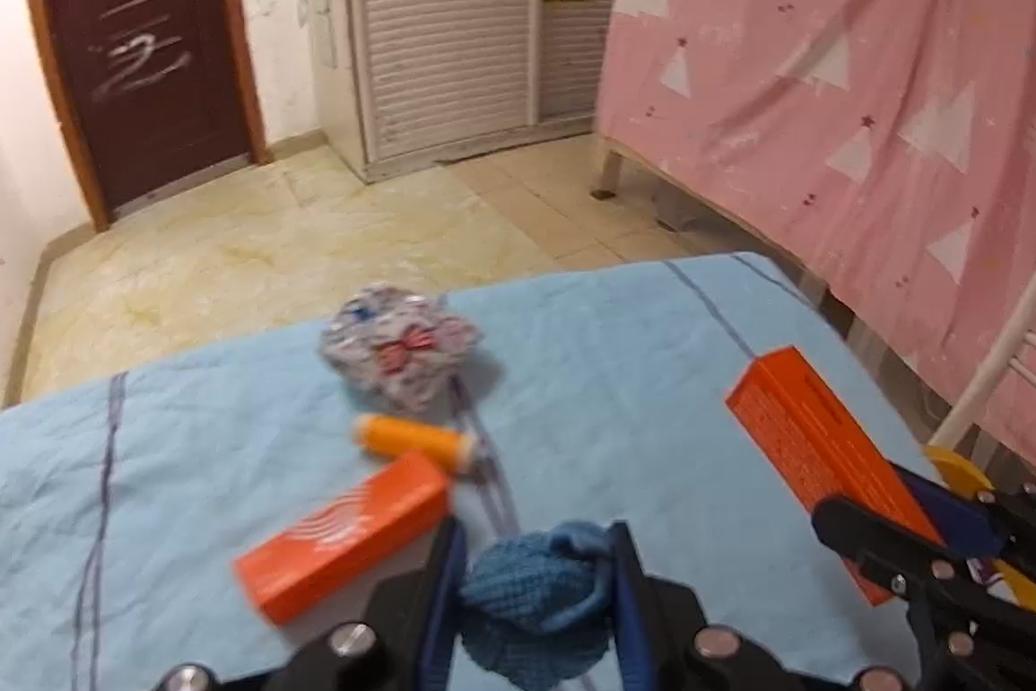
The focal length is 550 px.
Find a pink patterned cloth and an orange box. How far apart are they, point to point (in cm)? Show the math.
Pink patterned cloth: pixel (900, 58), depth ~ 88.1 cm
Orange box: pixel (391, 508), depth ~ 20.6 cm
Offset across the image ~ 125.5 cm
Depth offset = 88.1 - 20.6 = 67.5 cm
Total distance = sqrt(offset across the image**2 + depth offset**2) = sqrt(125.5**2 + 67.5**2) = 142.5 cm
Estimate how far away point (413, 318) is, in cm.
27.3
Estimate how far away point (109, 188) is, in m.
1.78
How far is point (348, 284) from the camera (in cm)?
155.5
